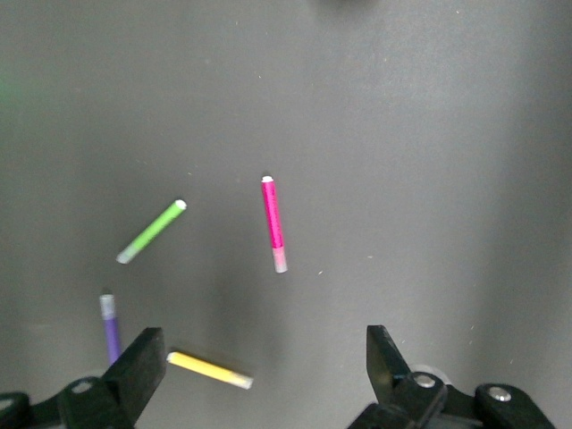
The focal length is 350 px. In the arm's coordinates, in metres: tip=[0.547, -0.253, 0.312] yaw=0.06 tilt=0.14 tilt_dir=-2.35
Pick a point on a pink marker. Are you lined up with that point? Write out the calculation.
Pink marker: at (269, 189)
Where the gripper would land: (304, 222)
Offset right in the image: about -0.046 m
Offset up in the image: about 0.046 m
Image right, in the arm's axes = (cos(yaw), sin(yaw)) = (cos(0.06), sin(0.06)) = (0.998, 0.060)
Image up, in the arm's axes = (-sin(yaw), cos(yaw)) = (-0.060, 0.998)
Move = offset right * image right + offset up * image up = -0.046 * (0.998, 0.060) + 0.046 * (-0.060, 0.998) = (-0.049, 0.043) m
New position = tip + move = (0.547, -0.253) + (-0.049, 0.043) = (0.498, -0.210) m
Length of the move = sqrt((-0.049)^2 + 0.043^2) = 0.065 m
Lined up (within 0.02 m)? 0.065 >= 0.02, so no
